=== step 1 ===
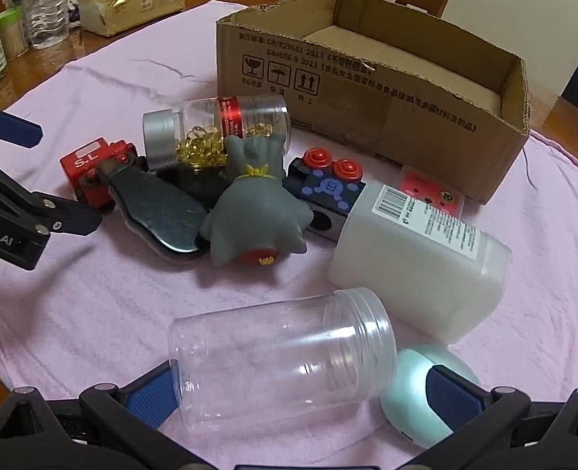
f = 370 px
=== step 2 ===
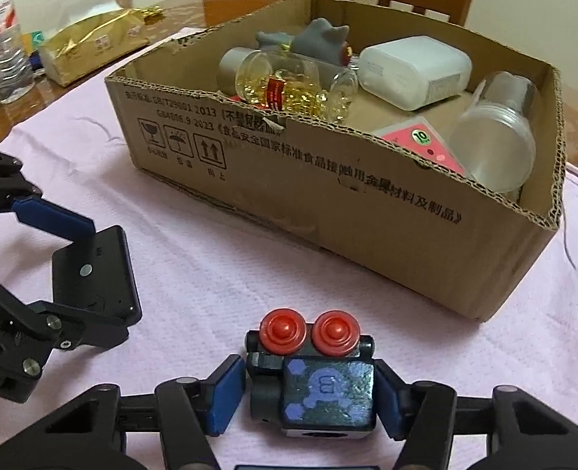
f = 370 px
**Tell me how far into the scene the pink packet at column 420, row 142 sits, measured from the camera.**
About 194 millimetres.

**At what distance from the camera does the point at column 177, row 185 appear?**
About 237 millimetres.

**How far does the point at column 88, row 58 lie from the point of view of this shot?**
About 379 millimetres.

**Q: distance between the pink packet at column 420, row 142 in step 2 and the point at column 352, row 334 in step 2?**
About 121 millimetres.

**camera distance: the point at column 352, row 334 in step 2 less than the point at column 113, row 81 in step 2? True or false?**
True.

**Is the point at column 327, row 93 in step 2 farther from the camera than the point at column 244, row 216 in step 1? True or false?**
True.

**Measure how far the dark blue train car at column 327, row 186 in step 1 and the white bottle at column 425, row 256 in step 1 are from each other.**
About 83 millimetres.

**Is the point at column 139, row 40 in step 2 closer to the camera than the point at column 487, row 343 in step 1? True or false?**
False.

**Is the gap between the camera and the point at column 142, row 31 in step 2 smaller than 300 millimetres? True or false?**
False.

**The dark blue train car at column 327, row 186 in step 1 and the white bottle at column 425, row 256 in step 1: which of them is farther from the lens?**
The dark blue train car.

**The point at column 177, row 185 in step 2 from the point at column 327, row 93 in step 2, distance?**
About 113 millimetres.

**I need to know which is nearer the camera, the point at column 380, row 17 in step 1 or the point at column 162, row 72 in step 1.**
The point at column 162, row 72 in step 1.

